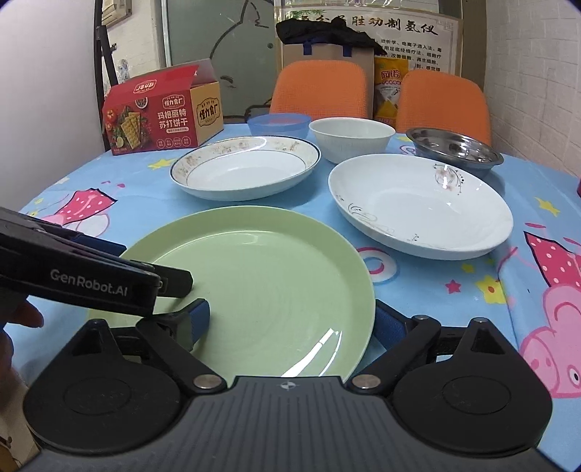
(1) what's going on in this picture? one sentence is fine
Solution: a black gripper is at a table with a patterned cloth, where several dishes and bowls and a box are set out.
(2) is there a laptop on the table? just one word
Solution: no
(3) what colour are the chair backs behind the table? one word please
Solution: orange
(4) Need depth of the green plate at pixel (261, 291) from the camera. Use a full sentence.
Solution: The range from the camera to the green plate at pixel (261, 291) is 156 millimeters.
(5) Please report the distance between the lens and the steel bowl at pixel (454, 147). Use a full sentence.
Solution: In camera coordinates, the steel bowl at pixel (454, 147) has a depth of 332 millimeters.
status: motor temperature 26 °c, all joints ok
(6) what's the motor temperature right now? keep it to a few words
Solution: 26 °c
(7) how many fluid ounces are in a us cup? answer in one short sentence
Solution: there are 8 fluid ounces in a us cup.
